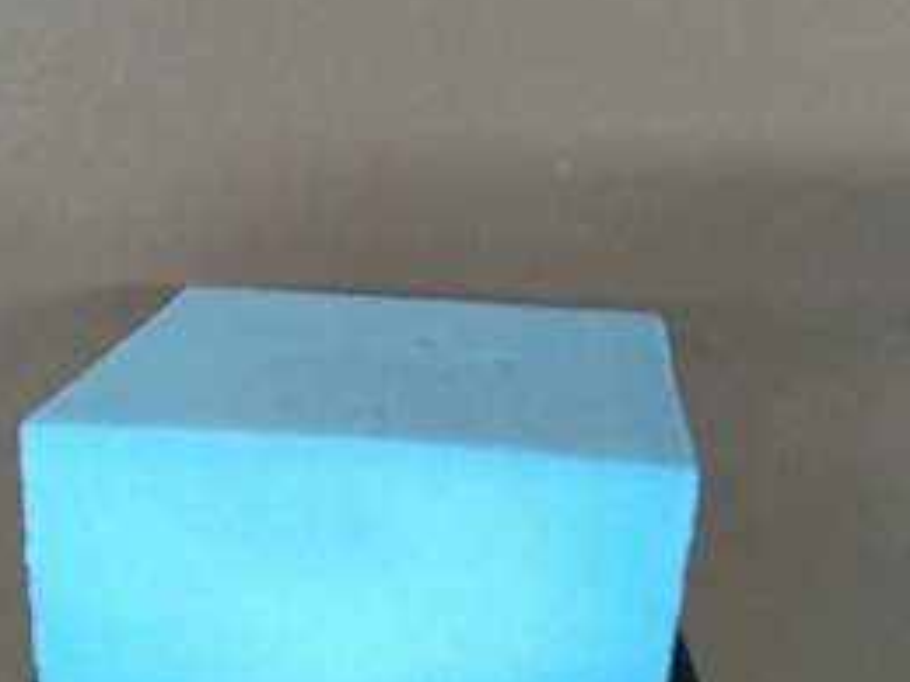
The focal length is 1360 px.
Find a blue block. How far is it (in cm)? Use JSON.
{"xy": [362, 543], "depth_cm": 12.0}
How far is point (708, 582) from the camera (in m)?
0.204
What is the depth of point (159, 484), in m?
0.120
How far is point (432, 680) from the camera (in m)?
0.123
